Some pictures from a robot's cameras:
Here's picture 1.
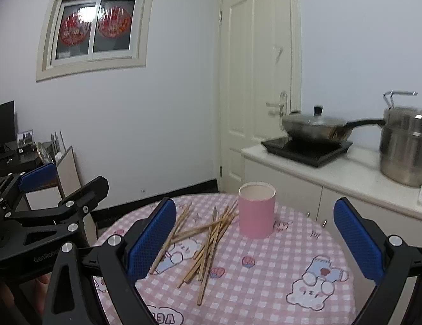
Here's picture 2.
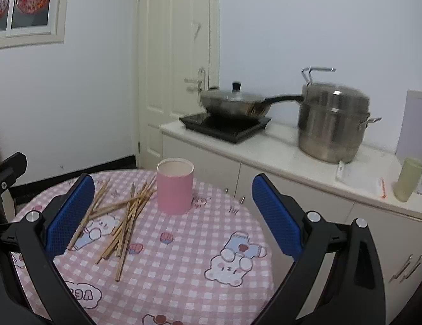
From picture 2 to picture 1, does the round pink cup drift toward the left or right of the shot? right
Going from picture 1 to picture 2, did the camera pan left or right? right
